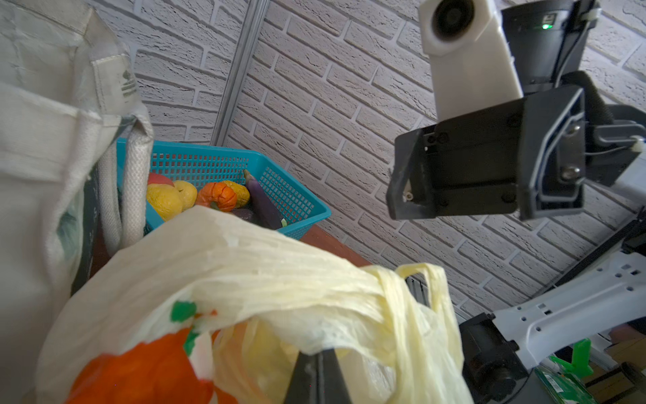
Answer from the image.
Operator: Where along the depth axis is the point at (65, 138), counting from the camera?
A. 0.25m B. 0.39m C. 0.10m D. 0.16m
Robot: C.
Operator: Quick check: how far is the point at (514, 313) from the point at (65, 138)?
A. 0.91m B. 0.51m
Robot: B.
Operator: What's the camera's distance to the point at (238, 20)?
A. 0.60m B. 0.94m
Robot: A.
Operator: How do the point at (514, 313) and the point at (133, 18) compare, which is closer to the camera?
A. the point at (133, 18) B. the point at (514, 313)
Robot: B.
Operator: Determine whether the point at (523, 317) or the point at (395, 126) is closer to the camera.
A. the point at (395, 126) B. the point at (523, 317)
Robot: B.
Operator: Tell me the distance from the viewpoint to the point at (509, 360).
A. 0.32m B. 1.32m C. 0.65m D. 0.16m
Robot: A.
